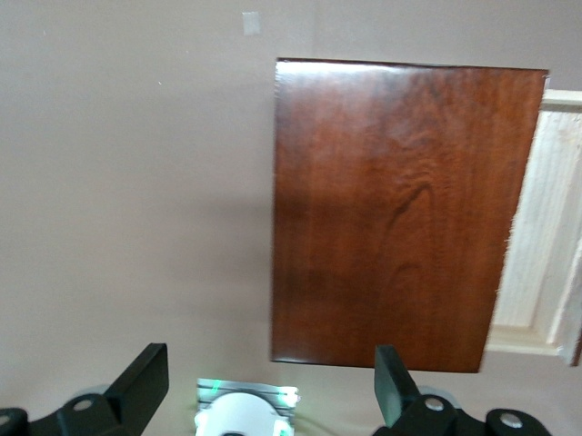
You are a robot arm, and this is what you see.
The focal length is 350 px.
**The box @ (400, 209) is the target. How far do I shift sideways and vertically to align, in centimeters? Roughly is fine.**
12 cm to the right, then 6 cm up.

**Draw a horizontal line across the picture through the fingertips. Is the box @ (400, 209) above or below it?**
Above.

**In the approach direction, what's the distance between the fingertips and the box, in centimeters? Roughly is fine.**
21 cm.

